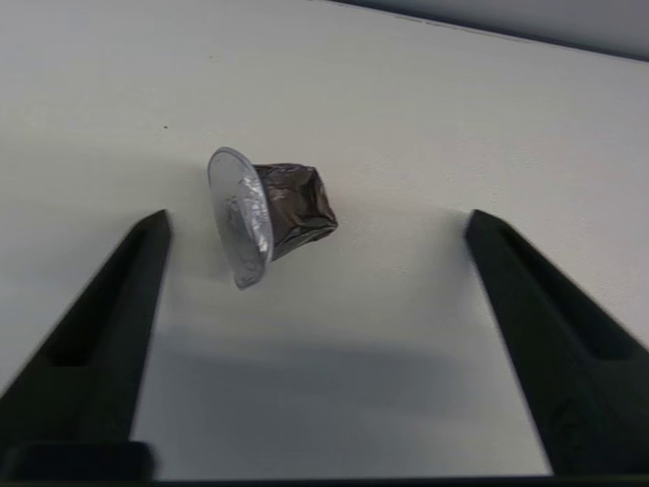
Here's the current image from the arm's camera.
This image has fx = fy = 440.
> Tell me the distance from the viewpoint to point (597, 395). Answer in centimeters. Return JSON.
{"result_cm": 7.3}
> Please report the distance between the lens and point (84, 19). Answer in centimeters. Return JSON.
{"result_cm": 11.4}
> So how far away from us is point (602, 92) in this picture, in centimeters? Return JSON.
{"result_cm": 12.7}
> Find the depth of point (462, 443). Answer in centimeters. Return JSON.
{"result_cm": 12.1}
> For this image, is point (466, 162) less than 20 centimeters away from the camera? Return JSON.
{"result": true}
